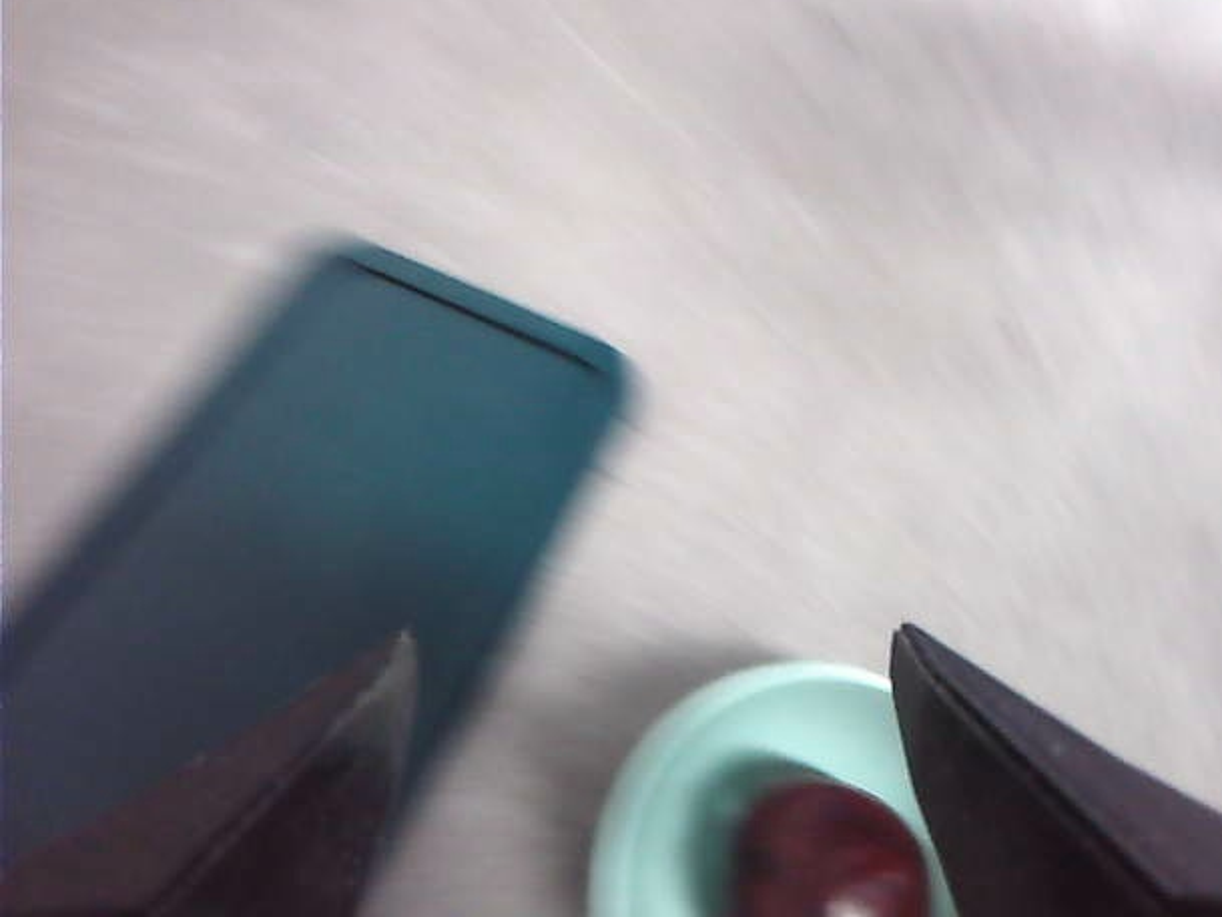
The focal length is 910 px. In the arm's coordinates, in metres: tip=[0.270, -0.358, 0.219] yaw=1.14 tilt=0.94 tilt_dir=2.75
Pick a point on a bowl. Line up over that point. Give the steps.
Bowl: pixel (663, 799)
Going straight down, the gripper lands at: (696, 866)
Offset right in the image ≈ -0.009 m
Offset up in the image ≈ 0.017 m
Image right, in the arm's axes = (cos(yaw), sin(yaw)) = (cos(1.14), sin(1.14)) = (0.418, 0.909)
Image up, in the arm's axes = (-sin(yaw), cos(yaw)) = (-0.909, 0.418)
Move = offset right * image right + offset up * image up = -0.009 * (0.418, 0.909) + 0.017 * (-0.909, 0.418) = (-0.019, -0.001) m
Goal = tip + move = (0.270, -0.358) + (-0.019, -0.001) = (0.251, -0.359) m
Distance to move = sqrt((-0.019)^2 + (-0.001)^2) = 0.019 m
Lined up already (within 0.02 m)? 0.019 < 0.02, so yes
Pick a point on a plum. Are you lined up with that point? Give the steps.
Plum: pixel (827, 853)
Going straight down, the gripper lands at: (696, 866)
Offset right in the image ≈ 0.036 m
Offset up in the image ≈ -0.002 m
Image right, in the arm's axes = (cos(yaw), sin(yaw)) = (cos(1.14), sin(1.14)) = (0.418, 0.909)
Image up, in the arm's axes = (-sin(yaw), cos(yaw)) = (-0.909, 0.418)
Move = offset right * image right + offset up * image up = 0.036 * (0.418, 0.909) + (-0.002) * (-0.909, 0.418) = (0.017, 0.032) m
Goal = tip + move = (0.270, -0.358) + (0.017, 0.032) = (0.287, -0.326) m
Distance to move = sqrt(0.017^2 + 0.032^2) = 0.036 m
Lined up (within 0.02 m)? 0.036 >= 0.02, so no
